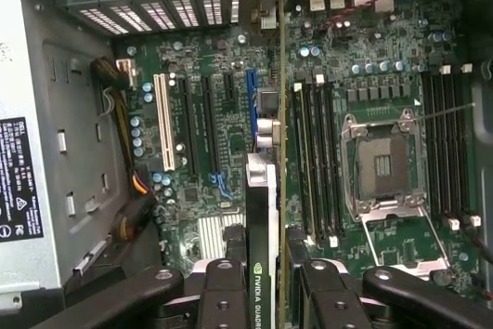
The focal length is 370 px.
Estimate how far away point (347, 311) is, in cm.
8.2
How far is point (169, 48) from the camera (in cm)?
33.4
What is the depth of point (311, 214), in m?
0.34
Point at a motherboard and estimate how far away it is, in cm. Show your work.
Pixel: (381, 180)
Endpoints: (148, 168), (471, 136)
Apparent size = √((471 − 148)² + (168 − 136)²) = 325 px
Actual size ≈ 30.8 cm
Depth = focal length × actual size / apparent size = 370 × 30.8 / 325 = 35.1 cm
